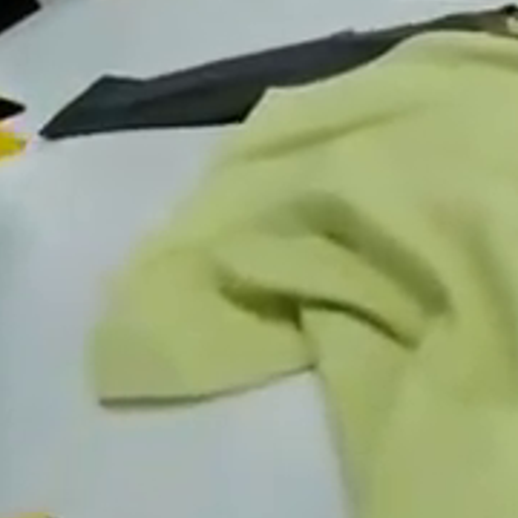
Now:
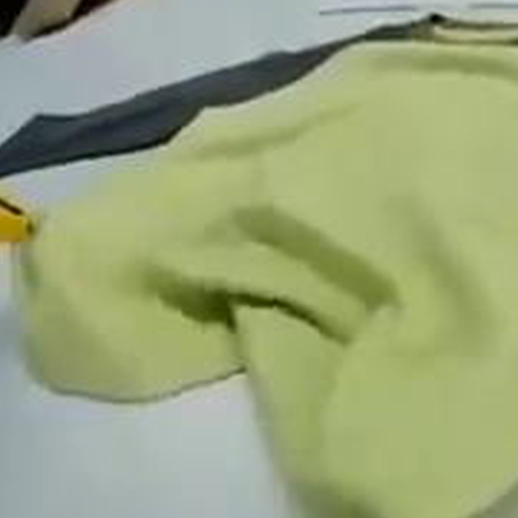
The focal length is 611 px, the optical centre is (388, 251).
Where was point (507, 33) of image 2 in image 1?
out of view
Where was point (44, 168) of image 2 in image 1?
[111, 133]
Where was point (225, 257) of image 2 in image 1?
[292, 253]
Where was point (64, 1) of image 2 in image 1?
out of view
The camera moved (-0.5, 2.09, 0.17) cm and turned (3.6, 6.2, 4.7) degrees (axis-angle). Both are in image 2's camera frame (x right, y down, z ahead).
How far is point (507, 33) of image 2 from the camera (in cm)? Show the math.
Match in image 1: out of view, so can't triangulate
Depth by eye ~ 41.9 cm
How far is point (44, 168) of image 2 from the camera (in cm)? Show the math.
Match in image 1: (111, 133)
Lens distortion: too large to triangulate
Depth by eye ~ 47.3 cm
